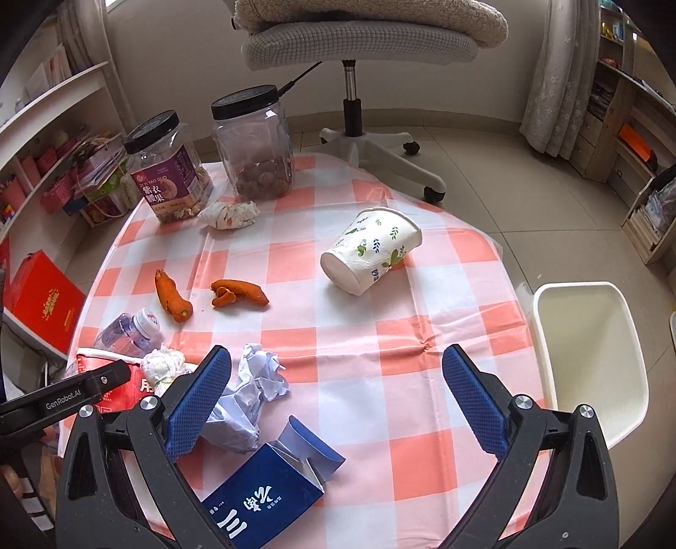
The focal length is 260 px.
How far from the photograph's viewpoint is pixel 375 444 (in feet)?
0.585

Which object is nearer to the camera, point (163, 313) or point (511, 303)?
point (511, 303)

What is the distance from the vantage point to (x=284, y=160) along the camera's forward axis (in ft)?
1.113

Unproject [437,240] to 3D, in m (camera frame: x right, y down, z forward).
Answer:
(0.119, -0.044, 0.295)

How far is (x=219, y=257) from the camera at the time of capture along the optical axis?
0.307 meters

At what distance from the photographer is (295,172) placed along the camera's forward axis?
40.4 centimetres

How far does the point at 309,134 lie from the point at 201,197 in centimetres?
90.0

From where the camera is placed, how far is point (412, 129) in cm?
106.9

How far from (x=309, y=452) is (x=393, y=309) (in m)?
0.152

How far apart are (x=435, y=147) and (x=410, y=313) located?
0.979 metres

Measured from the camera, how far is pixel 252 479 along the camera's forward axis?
0.134m

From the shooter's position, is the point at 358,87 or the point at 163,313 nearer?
the point at 163,313

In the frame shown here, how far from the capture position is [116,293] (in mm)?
292

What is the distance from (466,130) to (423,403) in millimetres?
1350

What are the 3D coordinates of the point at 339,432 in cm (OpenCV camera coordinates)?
(0.1, 12.8, 18.7)

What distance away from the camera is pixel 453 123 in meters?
1.061

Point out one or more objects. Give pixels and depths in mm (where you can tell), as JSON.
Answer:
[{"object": "white bin", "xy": [592, 359]}, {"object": "blue carton", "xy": [271, 494], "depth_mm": 127}, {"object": "office chair", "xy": [359, 47]}, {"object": "tipped paper cup", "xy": [372, 249], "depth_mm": 230}]

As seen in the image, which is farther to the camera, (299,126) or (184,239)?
(299,126)
